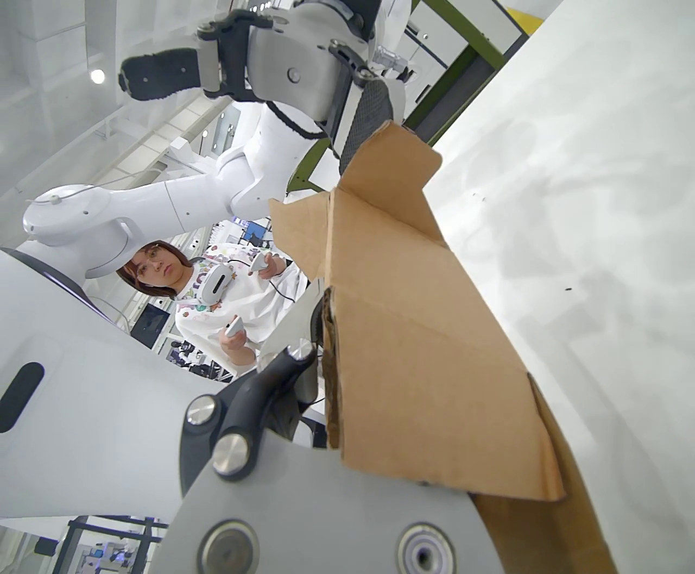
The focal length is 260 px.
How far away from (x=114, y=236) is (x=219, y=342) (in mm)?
524

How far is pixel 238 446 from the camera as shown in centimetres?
5.4

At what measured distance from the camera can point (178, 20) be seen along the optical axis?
151.55 inches

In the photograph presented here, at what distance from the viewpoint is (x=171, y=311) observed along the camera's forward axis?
13.423 ft

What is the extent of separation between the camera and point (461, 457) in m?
0.057

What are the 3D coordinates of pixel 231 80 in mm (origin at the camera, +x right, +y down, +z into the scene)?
(-68, -115, 151)

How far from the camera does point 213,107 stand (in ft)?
16.068

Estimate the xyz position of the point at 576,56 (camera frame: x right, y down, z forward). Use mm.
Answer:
(259, -237, 257)

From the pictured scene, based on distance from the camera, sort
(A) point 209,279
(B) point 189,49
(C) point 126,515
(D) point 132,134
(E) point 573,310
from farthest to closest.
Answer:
(D) point 132,134
(A) point 209,279
(C) point 126,515
(E) point 573,310
(B) point 189,49

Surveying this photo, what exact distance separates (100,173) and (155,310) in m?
2.348

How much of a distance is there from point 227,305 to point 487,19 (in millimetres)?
1456

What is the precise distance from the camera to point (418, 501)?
49 millimetres

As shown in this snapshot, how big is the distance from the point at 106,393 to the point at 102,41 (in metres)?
5.262

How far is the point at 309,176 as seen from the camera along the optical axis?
0.920 metres

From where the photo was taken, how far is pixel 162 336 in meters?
4.005

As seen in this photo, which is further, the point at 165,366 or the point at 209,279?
the point at 209,279

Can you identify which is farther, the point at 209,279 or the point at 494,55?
the point at 209,279
